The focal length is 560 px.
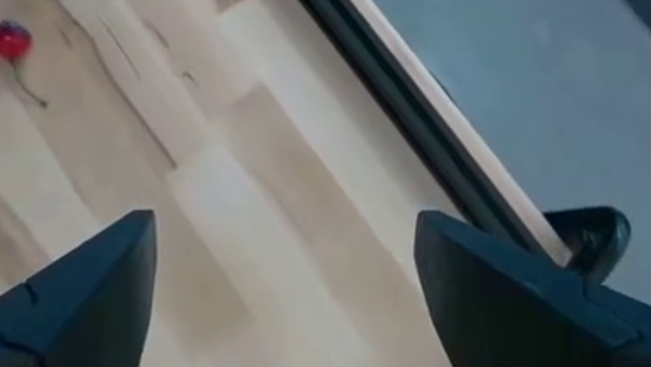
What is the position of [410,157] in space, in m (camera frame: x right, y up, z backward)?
(0.052, 0.017, -0.361)

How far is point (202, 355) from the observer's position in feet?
1.022

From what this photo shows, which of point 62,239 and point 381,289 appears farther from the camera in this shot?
point 381,289

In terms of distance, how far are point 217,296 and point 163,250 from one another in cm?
4.1

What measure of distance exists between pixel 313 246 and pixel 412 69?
0.128 metres

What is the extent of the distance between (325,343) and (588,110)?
4.302 ft

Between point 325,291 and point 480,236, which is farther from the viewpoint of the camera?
point 325,291

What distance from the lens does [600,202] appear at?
4.615 feet

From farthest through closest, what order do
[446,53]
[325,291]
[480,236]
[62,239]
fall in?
1. [446,53]
2. [325,291]
3. [62,239]
4. [480,236]

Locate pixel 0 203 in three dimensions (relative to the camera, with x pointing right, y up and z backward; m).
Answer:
(-0.185, -0.012, -0.297)

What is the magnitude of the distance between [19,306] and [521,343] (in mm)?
67

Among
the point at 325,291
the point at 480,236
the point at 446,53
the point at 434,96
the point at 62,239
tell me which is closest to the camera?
the point at 480,236

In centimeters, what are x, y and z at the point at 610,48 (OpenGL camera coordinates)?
(71.6, 34.6, -149.0)

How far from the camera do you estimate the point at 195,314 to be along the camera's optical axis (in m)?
0.314

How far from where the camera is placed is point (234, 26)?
0.347 meters

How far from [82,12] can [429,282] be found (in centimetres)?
30.2

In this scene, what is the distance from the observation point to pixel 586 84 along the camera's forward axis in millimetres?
1454

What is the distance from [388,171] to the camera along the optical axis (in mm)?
356

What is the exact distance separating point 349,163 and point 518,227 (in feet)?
0.352

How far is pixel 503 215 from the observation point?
1.157 feet

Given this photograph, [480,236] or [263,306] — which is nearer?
[480,236]

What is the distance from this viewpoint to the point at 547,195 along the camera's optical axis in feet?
4.517

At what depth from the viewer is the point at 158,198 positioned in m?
0.319
